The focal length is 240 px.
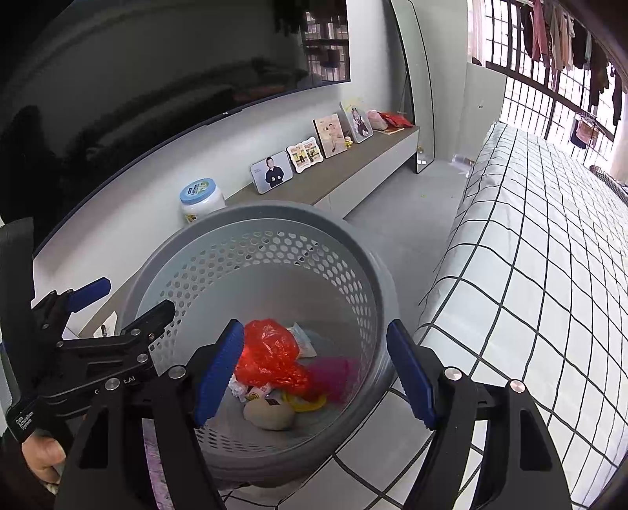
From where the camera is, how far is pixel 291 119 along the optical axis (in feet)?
2.997

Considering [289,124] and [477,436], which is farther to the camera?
[289,124]

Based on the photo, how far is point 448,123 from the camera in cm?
156.1

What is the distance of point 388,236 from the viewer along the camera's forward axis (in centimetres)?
122.1

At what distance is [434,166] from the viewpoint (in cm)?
175.4

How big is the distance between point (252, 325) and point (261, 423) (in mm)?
147

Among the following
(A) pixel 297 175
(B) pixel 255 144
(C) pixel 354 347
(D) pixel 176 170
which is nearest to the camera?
(C) pixel 354 347

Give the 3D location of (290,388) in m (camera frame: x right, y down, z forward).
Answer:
(-0.036, 0.180, 0.325)

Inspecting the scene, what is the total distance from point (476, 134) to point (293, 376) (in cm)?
225.2

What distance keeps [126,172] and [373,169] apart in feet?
3.395

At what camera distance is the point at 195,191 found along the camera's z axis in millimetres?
660

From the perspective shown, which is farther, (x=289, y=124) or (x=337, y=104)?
(x=337, y=104)

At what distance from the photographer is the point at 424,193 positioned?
4.854ft

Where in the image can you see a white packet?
[304,341]

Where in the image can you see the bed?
[550,255]

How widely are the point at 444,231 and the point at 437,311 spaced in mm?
1302

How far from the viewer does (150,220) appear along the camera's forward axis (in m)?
0.657

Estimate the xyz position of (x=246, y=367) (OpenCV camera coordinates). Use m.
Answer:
(-0.101, 0.149, 0.325)

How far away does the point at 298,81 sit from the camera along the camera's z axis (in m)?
0.735
